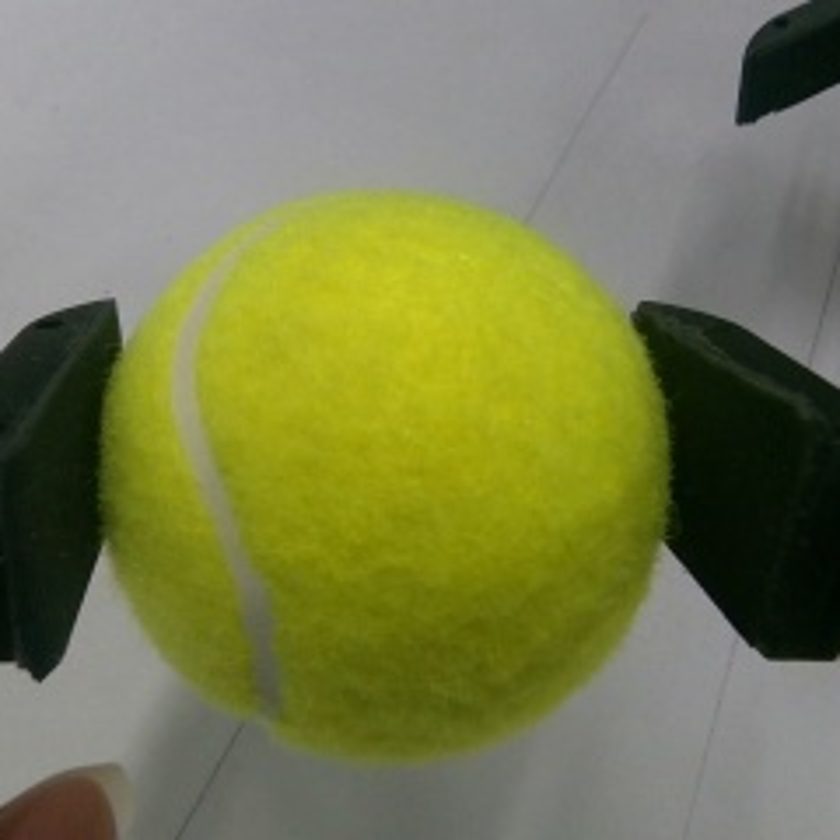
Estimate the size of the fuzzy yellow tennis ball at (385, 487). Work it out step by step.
Real size ≈ 6.6 cm
Edge pixels: (385, 194), (385, 757)
Size in the image = 757 - 194 = 563 px
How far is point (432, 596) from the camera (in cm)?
7.7
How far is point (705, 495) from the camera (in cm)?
9.4
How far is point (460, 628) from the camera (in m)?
0.078
